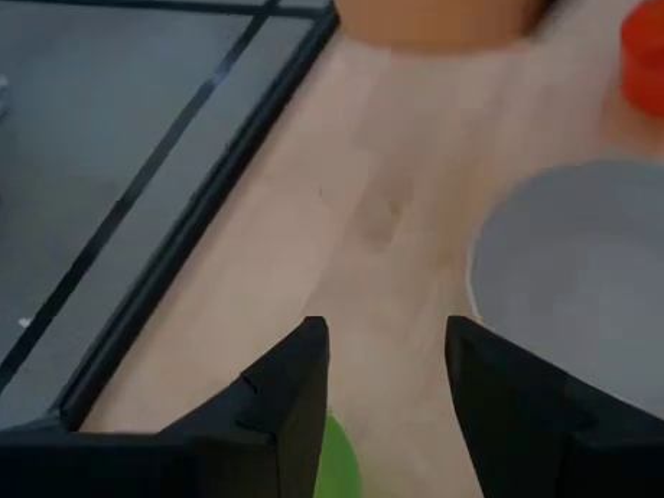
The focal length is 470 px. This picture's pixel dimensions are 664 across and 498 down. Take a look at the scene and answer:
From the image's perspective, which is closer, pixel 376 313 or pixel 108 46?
pixel 376 313

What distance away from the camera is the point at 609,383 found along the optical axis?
0.279 metres

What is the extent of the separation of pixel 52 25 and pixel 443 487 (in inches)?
107.89

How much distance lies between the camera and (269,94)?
1.583 feet

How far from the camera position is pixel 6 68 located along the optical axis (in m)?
2.188

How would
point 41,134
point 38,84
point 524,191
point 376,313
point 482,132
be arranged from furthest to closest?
point 38,84 > point 41,134 > point 482,132 > point 376,313 > point 524,191

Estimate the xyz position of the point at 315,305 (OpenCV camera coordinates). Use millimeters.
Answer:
(-13, 44, 369)

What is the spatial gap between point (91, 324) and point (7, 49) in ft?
5.688

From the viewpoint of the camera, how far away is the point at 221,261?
41.5cm

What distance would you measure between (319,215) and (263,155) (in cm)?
10.2

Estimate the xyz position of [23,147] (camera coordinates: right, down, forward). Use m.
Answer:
(-1.194, -0.392, 1.845)

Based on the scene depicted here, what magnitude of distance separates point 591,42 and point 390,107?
199 mm

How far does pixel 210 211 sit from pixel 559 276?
30.1 cm

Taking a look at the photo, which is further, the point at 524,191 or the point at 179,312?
the point at 179,312

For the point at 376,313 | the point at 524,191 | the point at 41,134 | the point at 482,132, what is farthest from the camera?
the point at 41,134

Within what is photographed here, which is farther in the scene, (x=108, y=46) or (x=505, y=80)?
(x=108, y=46)

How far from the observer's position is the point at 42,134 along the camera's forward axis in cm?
185.9

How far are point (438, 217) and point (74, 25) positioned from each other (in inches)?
97.97

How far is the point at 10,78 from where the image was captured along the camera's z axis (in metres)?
2.136

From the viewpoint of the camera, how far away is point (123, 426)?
360mm

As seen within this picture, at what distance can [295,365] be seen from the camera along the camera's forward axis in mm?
78

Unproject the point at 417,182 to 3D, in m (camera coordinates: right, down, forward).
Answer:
(0.075, -0.057, 0.403)

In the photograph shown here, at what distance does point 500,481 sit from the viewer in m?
0.076
